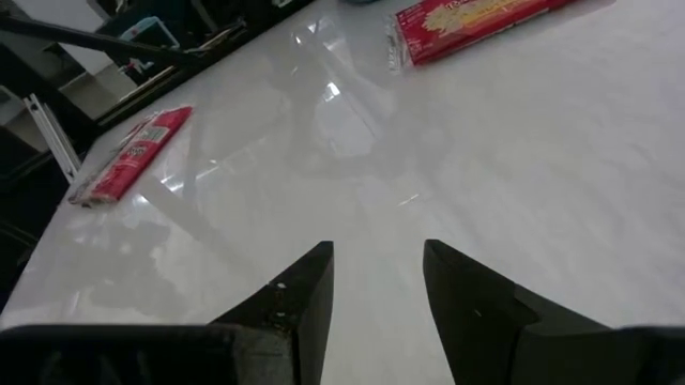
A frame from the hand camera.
Starting at the camera, which would the arm touch after the longer straight move, the barcode or the red snack packet near 439,26? Answer: the barcode
With 12 o'clock as straight ahead, which is closer to the direction of the popcorn bag near 101,190 for a viewer in front of the camera looking back at it: 9 o'clock or 3 o'clock? Answer: 3 o'clock
Would swinging the camera right bring the popcorn bag near 101,190 closer to the middle of the image? Answer: no
Counting pixel rows from the top of the image, which of the barcode or the red snack packet near 439,26 has the higher row index? Answer: the barcode
With sorted(objs, key=lambda o: -o.x), would the barcode appear after or before a detection at the image's centre column? Answer: after
If the red snack packet near 439,26 rolls and bumps the barcode, does the barcode get pushed right or left as the camera sees it? Answer: left
